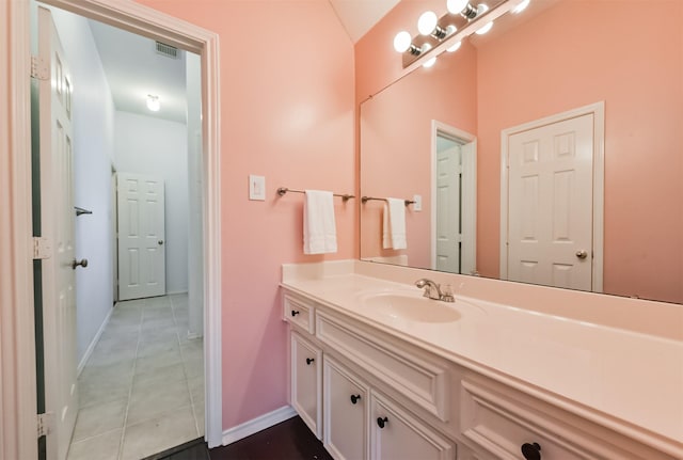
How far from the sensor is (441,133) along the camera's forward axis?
134 cm

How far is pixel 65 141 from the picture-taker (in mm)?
1329

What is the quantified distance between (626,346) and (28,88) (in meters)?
2.02

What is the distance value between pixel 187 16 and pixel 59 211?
3.36 ft

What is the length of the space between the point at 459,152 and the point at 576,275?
26.9 inches

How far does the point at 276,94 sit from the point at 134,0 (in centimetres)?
64

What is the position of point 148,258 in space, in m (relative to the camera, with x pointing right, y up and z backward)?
(-2.87, -0.43, -4.00)

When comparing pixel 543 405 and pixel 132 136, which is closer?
pixel 543 405

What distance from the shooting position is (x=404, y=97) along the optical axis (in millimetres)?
1528

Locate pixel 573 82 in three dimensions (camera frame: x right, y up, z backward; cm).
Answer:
(77, 49, -89)

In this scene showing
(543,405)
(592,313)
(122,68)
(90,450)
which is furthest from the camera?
(122,68)

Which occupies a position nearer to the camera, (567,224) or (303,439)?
(567,224)

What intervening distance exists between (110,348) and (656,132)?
3.46m

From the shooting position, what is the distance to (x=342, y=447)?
1059 mm

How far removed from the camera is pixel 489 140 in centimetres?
113

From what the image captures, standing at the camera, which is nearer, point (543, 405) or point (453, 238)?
point (543, 405)

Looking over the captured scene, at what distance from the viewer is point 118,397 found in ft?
5.38

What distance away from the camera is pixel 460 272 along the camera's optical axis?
3.96ft

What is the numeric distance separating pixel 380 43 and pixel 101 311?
342 centimetres

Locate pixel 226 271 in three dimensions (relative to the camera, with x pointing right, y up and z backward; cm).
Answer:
(-56, -20, -131)

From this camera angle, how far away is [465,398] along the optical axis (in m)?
0.62

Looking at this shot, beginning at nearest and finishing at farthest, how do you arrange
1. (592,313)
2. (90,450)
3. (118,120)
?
(592,313) → (90,450) → (118,120)

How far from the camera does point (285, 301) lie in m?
1.43
